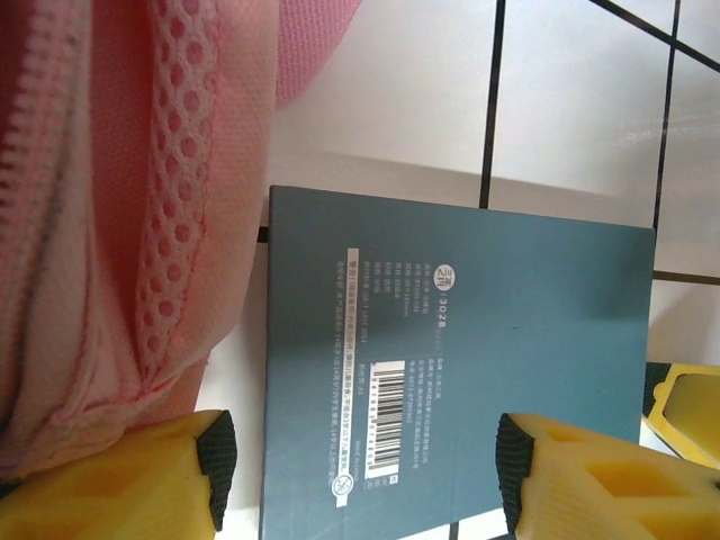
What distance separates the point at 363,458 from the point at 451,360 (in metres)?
0.035

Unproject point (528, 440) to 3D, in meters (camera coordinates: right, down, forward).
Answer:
(0.030, 0.030, 0.079)

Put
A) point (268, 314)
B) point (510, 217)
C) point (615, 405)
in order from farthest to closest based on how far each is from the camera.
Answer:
1. point (615, 405)
2. point (510, 217)
3. point (268, 314)

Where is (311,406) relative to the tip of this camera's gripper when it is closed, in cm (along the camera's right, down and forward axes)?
(-1.3, -0.2, 1.2)

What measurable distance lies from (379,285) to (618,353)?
0.105 meters

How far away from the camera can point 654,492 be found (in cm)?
6.6

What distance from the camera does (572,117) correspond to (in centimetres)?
16.1

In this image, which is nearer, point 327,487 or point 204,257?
point 204,257

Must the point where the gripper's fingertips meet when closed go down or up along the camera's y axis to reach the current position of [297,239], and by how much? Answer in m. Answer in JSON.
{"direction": "up", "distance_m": 0.042}

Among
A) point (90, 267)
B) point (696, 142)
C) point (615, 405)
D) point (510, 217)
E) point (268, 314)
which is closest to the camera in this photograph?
point (90, 267)

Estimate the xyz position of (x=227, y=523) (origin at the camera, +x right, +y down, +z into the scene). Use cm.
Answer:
(-3.3, 6.3, 11.0)

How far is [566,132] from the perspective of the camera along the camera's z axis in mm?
160

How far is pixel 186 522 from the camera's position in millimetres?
71

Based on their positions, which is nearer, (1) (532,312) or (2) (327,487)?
(2) (327,487)

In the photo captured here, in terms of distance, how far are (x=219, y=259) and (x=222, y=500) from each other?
0.168ft

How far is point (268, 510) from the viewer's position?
0.102 metres

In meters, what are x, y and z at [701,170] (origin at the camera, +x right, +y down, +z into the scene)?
(0.161, -0.048, 0.206)

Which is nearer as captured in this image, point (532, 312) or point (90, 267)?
point (90, 267)

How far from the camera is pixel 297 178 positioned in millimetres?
114

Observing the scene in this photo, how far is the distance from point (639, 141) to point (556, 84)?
2.11 inches

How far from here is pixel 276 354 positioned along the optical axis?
10.0cm

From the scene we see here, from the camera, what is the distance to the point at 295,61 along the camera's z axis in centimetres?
11.1

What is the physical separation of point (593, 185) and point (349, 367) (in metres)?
0.124

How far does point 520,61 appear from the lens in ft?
0.484

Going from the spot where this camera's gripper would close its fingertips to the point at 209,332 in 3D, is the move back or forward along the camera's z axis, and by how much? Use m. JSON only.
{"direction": "back", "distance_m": 0.020}

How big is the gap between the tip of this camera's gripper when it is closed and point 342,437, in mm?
18

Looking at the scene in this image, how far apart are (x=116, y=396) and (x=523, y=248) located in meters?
0.112
